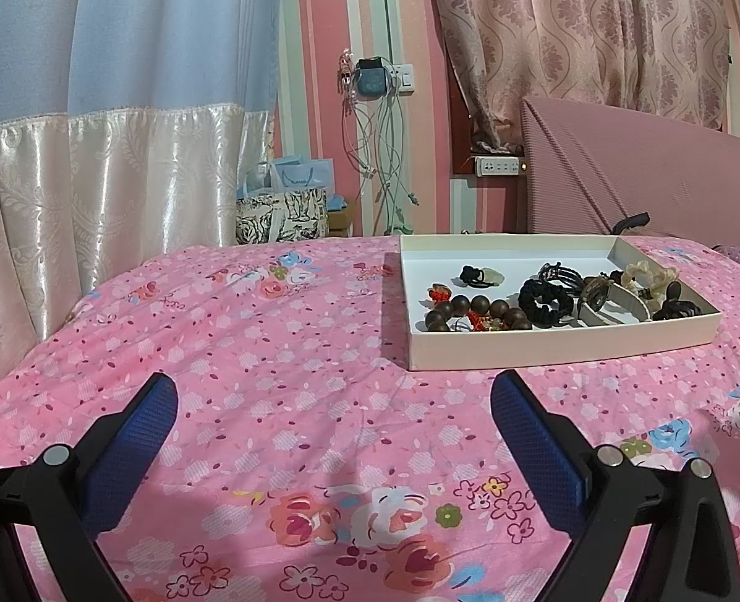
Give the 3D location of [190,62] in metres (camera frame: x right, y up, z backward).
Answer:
(-0.299, 0.405, -0.505)

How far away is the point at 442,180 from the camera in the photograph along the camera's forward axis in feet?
3.777

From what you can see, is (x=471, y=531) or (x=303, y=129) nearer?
(x=471, y=531)

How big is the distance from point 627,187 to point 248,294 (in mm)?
1234

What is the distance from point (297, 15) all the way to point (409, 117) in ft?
1.591

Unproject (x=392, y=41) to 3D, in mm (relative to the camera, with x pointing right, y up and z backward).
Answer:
(88, 775, -962)

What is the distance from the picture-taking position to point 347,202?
1078 mm

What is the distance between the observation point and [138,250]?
513 mm

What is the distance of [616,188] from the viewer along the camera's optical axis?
3.361 feet

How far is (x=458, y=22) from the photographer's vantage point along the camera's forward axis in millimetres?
861

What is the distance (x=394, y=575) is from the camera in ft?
0.454

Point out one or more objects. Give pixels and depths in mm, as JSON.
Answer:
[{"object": "cream tray", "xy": [561, 351], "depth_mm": 273}, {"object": "pink floral bedspread", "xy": [271, 369], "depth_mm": 284}]

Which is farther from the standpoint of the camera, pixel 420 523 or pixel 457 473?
pixel 457 473

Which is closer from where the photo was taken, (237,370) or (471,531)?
(471,531)

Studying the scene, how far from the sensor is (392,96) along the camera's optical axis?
1.038 meters

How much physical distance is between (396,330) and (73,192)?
0.436m

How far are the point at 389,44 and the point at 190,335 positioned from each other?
1.061 metres

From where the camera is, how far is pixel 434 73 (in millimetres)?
1004
